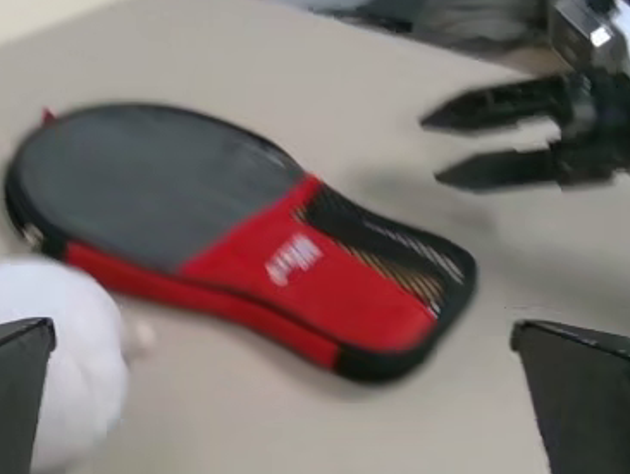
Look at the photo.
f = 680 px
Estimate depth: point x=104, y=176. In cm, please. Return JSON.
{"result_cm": 38.5}

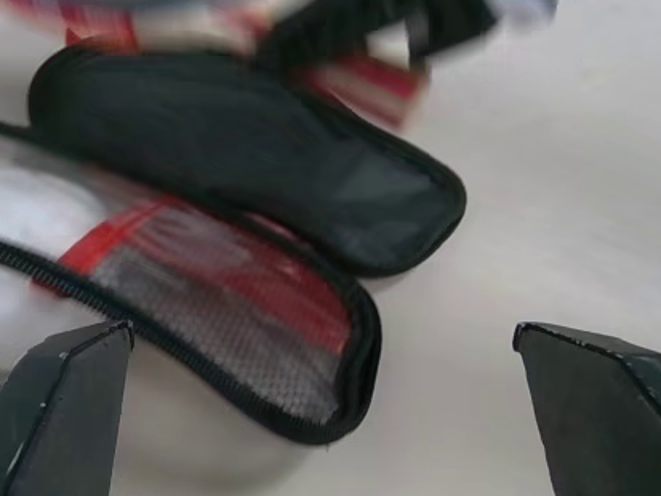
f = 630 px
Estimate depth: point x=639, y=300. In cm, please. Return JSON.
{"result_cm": 31.2}

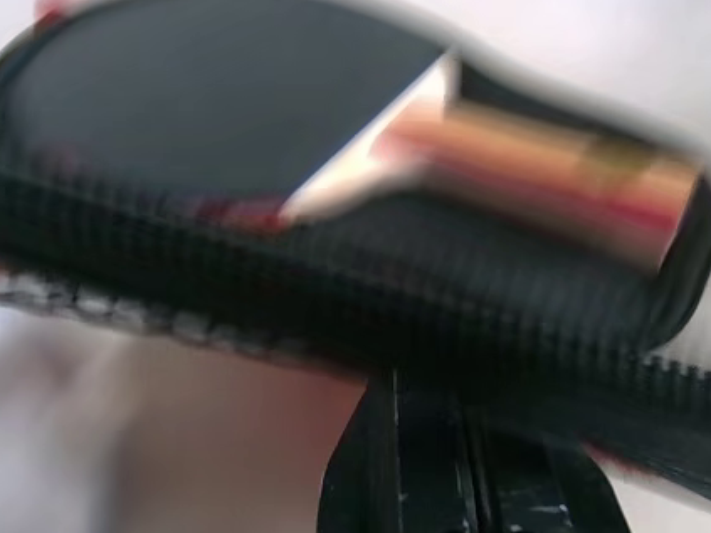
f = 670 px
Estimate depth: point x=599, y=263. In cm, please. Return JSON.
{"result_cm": 19.1}

